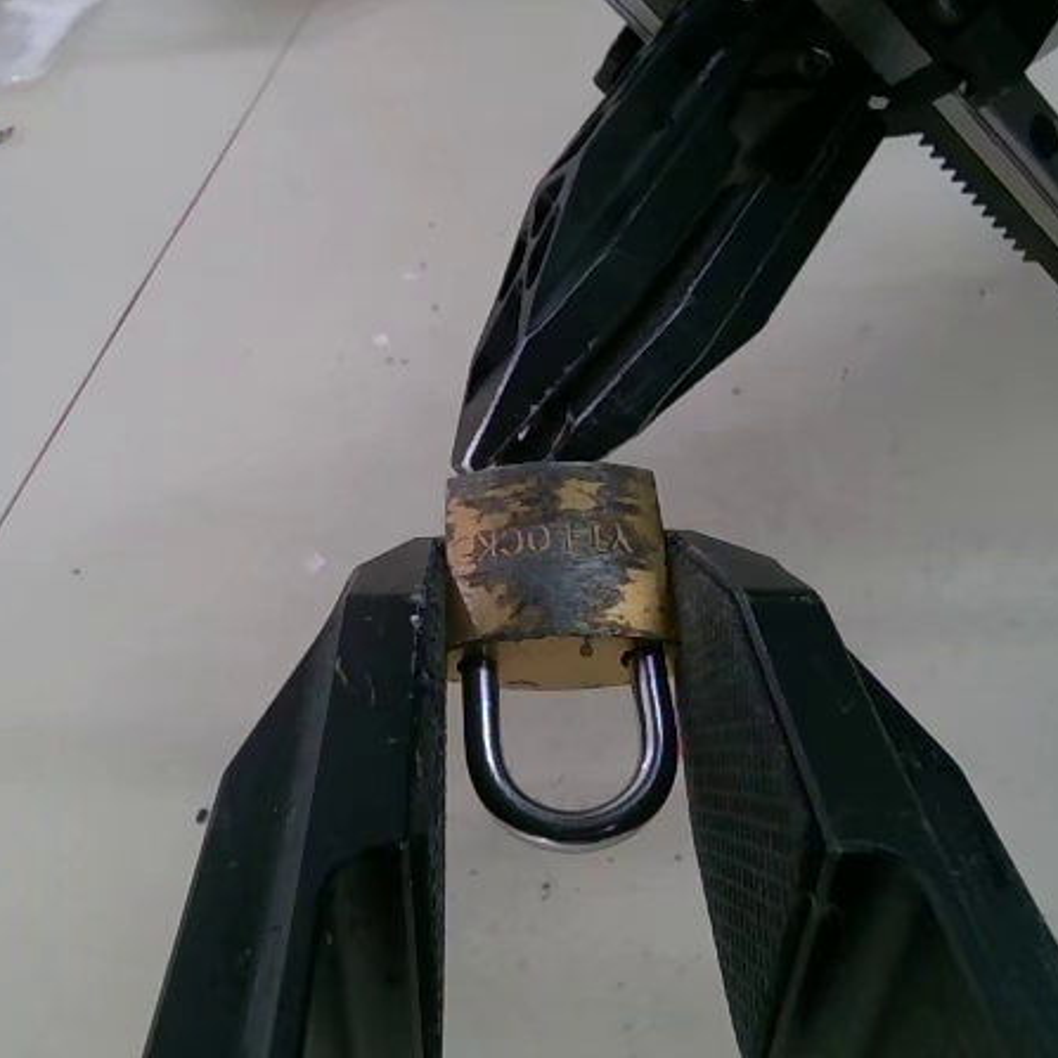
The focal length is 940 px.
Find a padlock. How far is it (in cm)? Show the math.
Pixel: (552, 543)
Edge pixels: (554, 466), (571, 849)
Span in pixels = sqrt((571 - 554)^2 + (849 - 466)^2) = 383 px
Actual span ≈ 3.7 cm
Distance from the camera = focal length * actual span / span in pixels = 940 * 3.7 / 383 = 9.1 cm
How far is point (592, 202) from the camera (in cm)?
10.9
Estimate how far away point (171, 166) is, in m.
0.414
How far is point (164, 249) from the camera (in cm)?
36.3
